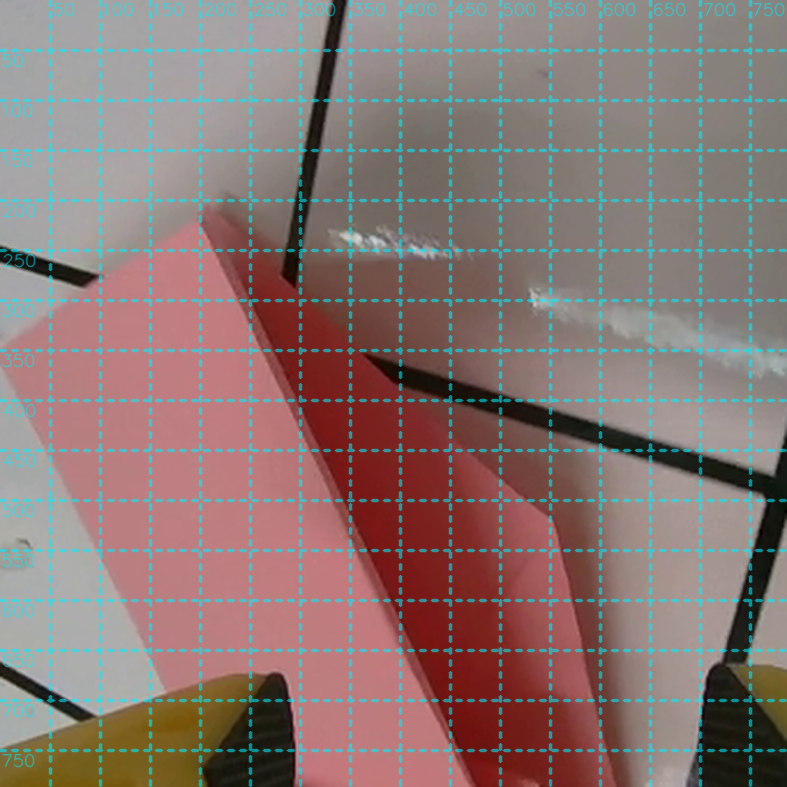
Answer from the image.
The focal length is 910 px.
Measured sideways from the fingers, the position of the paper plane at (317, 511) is 3 cm left.
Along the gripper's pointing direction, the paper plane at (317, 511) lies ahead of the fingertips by 5 cm.
